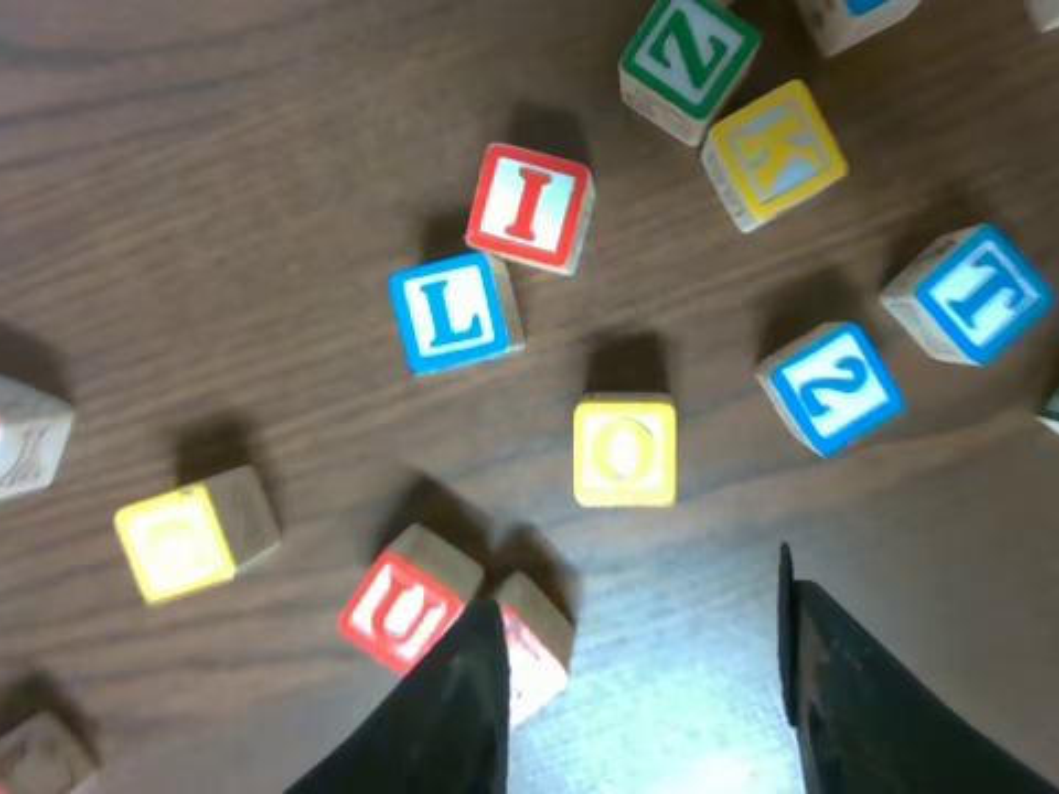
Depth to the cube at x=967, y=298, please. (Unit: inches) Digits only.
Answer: 8.0
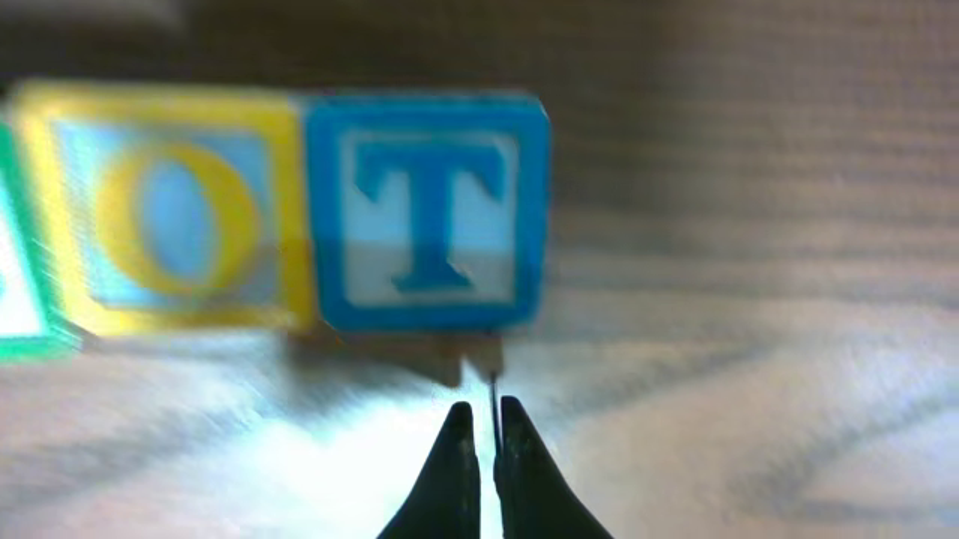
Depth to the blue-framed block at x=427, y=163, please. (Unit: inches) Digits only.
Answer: 2.4
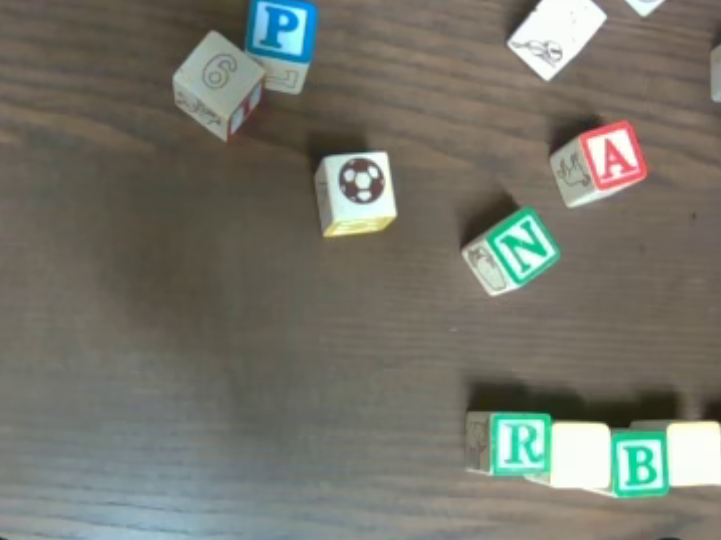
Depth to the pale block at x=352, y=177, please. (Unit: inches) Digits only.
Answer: 11.6
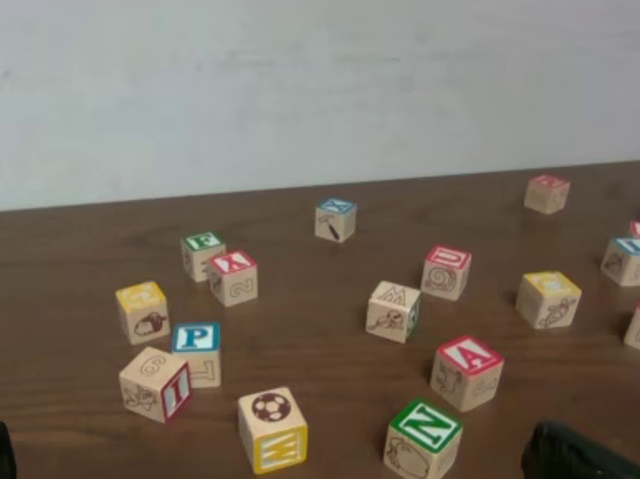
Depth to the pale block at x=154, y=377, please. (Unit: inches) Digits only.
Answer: 12.4
